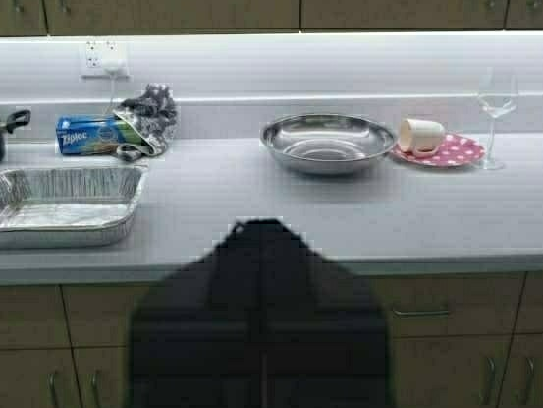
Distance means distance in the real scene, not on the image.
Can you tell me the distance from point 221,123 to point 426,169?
0.485 metres

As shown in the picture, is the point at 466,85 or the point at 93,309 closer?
the point at 93,309

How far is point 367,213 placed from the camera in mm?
1151

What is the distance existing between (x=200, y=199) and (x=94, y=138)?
0.345m

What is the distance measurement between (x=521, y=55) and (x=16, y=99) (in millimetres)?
1174

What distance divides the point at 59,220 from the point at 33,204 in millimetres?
101

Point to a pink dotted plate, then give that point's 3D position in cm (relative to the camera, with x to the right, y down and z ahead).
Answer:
(441, 150), at (38.4, -12.0, 141.6)

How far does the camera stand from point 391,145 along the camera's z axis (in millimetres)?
1318

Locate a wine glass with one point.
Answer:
(497, 107)

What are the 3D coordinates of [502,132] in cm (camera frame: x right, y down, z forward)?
(56.3, -17.5, 152.1)

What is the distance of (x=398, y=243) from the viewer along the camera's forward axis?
1.058 metres

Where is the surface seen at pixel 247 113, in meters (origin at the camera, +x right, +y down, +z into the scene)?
(-0.055, -0.212, 1.475)

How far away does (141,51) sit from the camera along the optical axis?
1.415 m

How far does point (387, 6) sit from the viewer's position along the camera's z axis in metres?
1.076

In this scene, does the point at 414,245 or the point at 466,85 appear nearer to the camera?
the point at 414,245

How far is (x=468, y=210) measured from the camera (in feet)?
3.826

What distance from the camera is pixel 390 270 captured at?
102.8 cm

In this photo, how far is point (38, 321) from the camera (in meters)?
1.058
